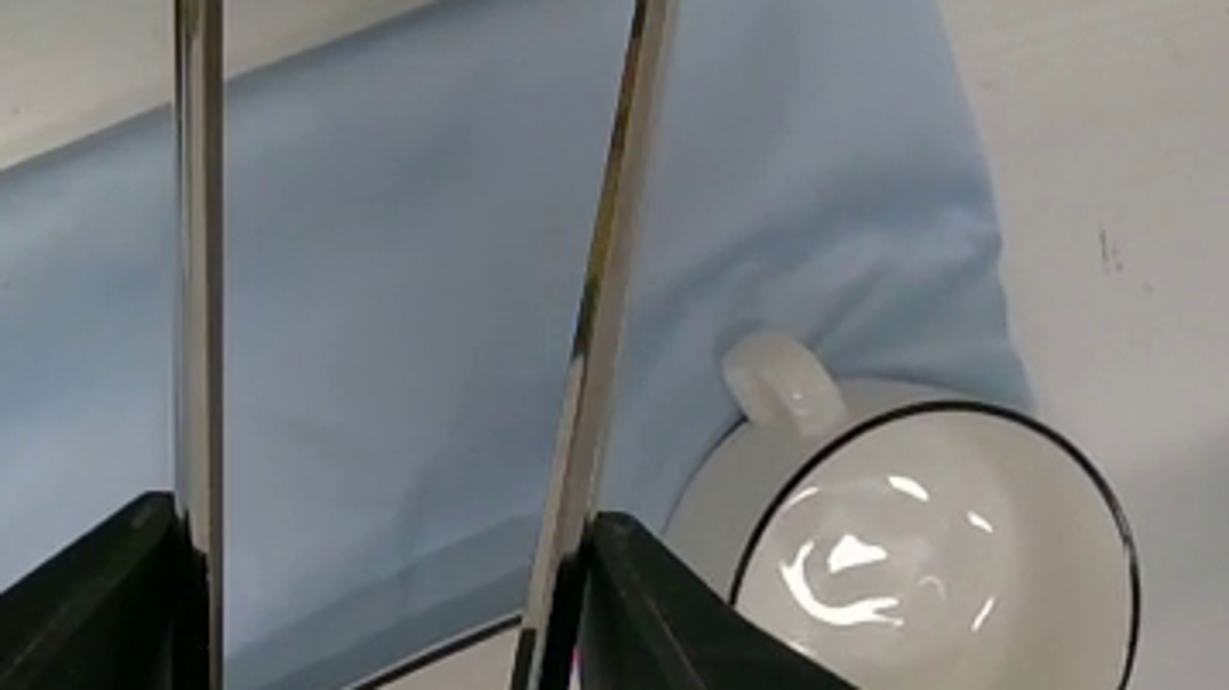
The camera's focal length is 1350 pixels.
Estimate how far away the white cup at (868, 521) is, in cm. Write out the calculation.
True size ~ 10.9 cm
Edge pixels: (717, 450), (1133, 646)
Size in the image = sqrt((1133 - 717)**2 + (646 - 450)**2) = 460 px
Distance from the camera = focal length * true size / size in the image = 1350 * 10.9 / 460 = 32.0 cm
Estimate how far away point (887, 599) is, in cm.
34.3
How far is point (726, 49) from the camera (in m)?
0.314
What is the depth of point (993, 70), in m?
0.349
